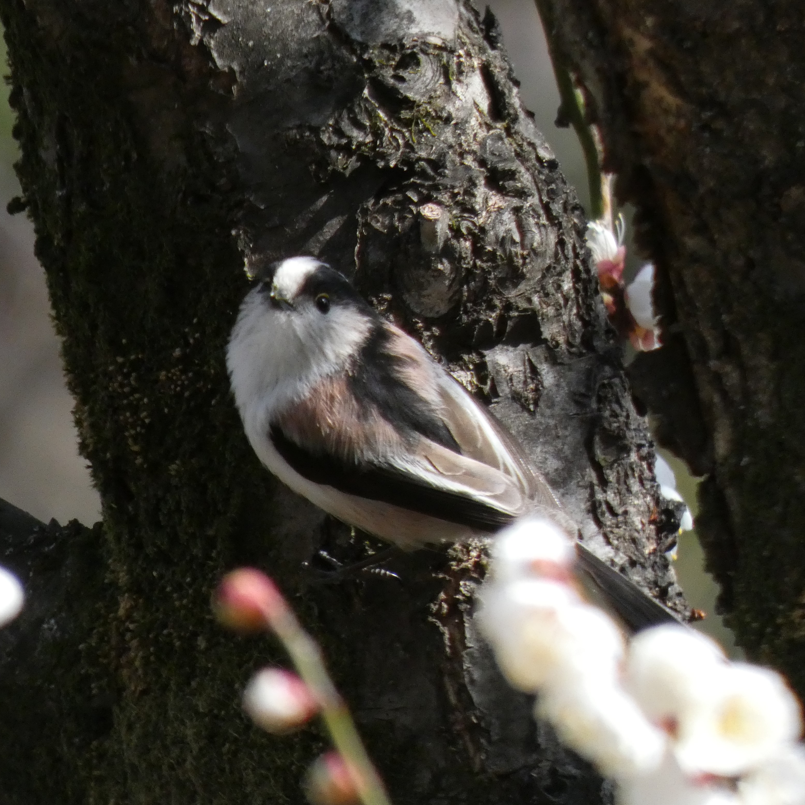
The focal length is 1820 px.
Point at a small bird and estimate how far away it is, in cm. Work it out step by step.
Position in the image: (382, 424)
Opposite edges: (240, 315), (649, 624)
Apparent span = √((649 - 240)² + (624 - 315)²) = 513 px
True span ≈ 10.5 cm
Depth = focal length × true span / apparent span = 1820 × 10.5 / 513 = 37.3 cm
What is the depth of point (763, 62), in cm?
35.4
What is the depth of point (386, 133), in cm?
36.3
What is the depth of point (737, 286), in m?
0.368
